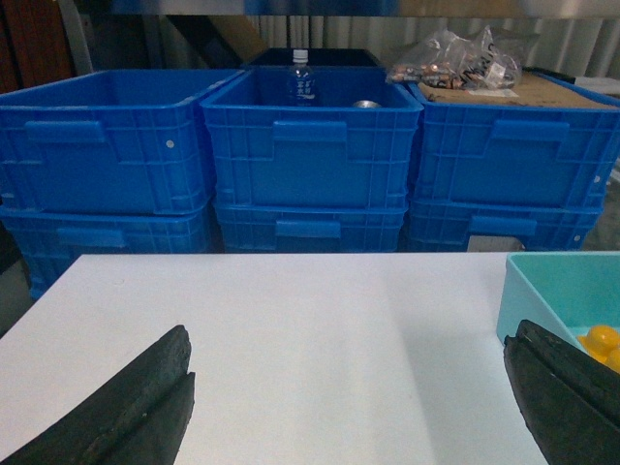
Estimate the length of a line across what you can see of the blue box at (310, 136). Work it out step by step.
Real span: about 28.9 cm
Edges: (212, 135), (411, 139)
Span in the image = sqrt((411 - 212)^2 + (139 - 135)^2) = 199 px
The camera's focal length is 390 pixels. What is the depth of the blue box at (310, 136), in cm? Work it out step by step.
Distance from the camera = focal length * real span / span in the image = 390 * 28.9 / 199 = 56.6 cm
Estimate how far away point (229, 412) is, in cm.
36.3
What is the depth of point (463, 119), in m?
0.580
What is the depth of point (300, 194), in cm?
61.1
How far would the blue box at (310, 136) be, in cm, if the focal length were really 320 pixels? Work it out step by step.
Distance from the camera = focal length * real span / span in the image = 320 * 28.9 / 199 = 46.5 cm
